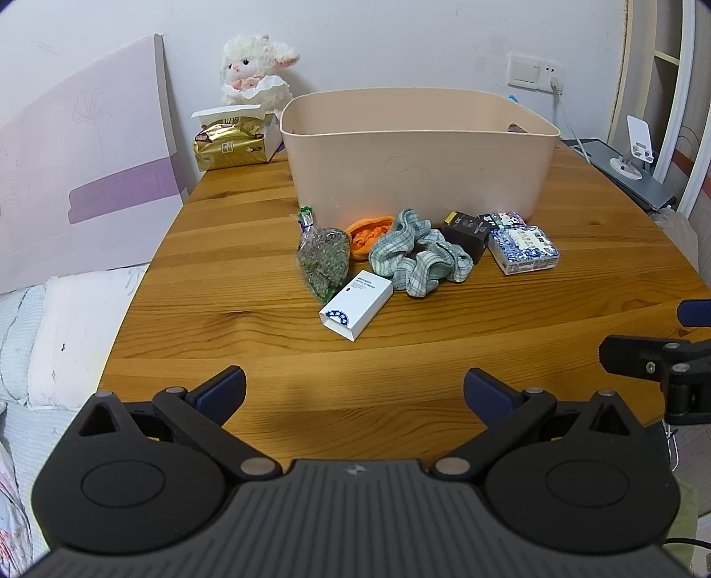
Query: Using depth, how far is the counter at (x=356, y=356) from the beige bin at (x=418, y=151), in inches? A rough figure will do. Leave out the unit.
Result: 7
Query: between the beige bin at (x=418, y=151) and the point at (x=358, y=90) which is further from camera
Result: point at (x=358, y=90)
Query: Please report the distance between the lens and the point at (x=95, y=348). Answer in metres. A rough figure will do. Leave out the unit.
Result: 0.56
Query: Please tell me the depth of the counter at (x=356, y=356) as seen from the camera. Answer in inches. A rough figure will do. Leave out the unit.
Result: 10
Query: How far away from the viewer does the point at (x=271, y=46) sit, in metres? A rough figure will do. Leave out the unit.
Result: 0.49
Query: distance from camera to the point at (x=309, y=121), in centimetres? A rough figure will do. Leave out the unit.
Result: 41
